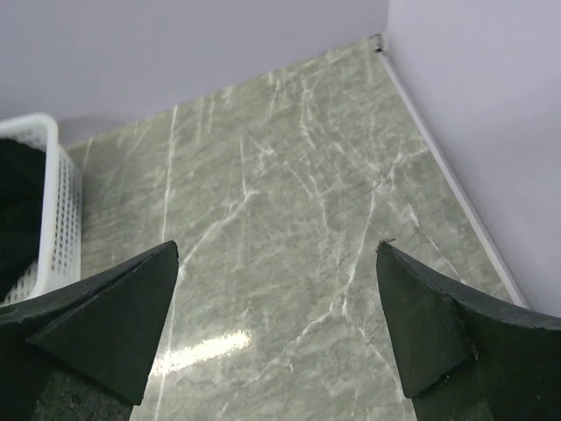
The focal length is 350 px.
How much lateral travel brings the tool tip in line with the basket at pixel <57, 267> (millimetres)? The horizontal offset in the image from the tool tip to the basket at pixel <57, 267> is 267 millimetres left.
